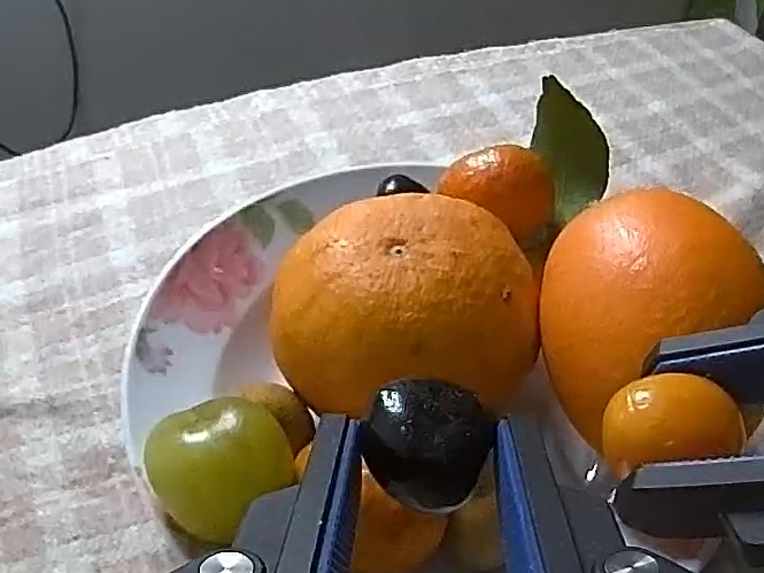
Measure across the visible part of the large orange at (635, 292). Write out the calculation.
Physical span ≈ 5.8 cm
Opposite edges: (546, 366), (725, 218)
Span in the image = √((725 - 546)² + (366 - 218)²) = 232 px
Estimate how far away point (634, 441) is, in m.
0.12
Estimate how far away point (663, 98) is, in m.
0.38
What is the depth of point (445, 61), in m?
0.39
